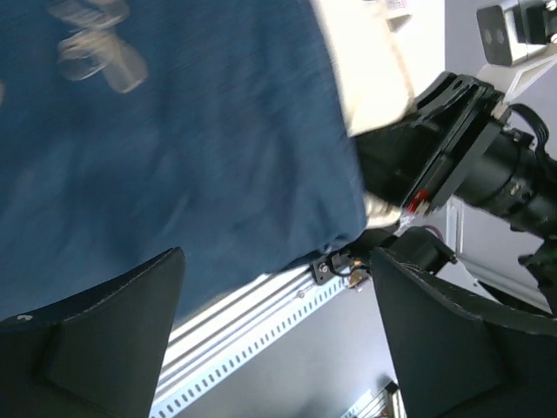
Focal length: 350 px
After going 15 cm forward, am I still short of the pillowcase at (174, 157)? Return JSON.
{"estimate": false}
Figure out whether the pillowcase at (174, 157) lies left or right of the hand. Return JSON.
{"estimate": "left"}
